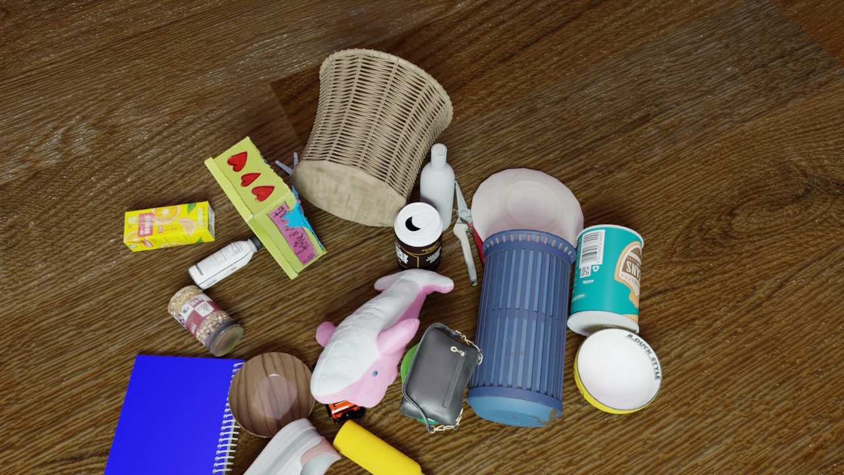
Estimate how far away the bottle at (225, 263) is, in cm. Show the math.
Edges: (193, 280), (259, 241)
Physical size: about 12.2 cm
Apparent size = sqrt((259 - 193)^2 + (280 - 241)^2) = 77 px
Focal length: about 610 px
Distance from the camera = focal length * physical size / apparent size = 610 * 12.2 / 77 = 96.6 cm
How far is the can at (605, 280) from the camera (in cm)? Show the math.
Edges: (594, 225), (588, 335)
Physical size: about 16.5 cm
Apparent size = sqrt((594 - 588)^2 + (335 - 225)^2) = 110 px
Distance from the camera = focal length * physical size / apparent size = 610 * 16.5 / 110 = 91.5 cm
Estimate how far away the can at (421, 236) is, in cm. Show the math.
Edges: (419, 202), (419, 268)
Physical size: about 10.2 cm
Apparent size = 268 - 202 = 66 px
Distance from the camera = focal length * physical size / apparent size = 610 * 10.2 / 66 = 94.3 cm
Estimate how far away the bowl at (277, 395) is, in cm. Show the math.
Edges: (228, 399), (315, 399)
Physical size: about 12.3 cm
Apparent size = 315 - 228 = 87 px
Distance from the camera = focal length * physical size / apparent size = 610 * 12.3 / 87 = 86.2 cm
